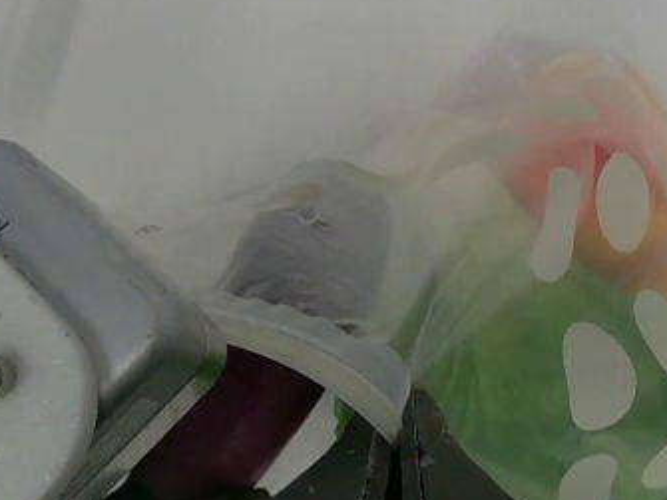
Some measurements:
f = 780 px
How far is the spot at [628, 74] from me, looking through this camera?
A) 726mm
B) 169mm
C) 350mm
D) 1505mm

C

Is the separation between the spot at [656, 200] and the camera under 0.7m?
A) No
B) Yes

B

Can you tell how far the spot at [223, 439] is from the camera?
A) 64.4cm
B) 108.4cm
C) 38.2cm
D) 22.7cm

D

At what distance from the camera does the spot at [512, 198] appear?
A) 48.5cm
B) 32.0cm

B

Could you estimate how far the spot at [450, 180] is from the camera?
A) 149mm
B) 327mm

B

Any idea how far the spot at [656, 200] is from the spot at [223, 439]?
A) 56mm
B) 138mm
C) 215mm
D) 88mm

C

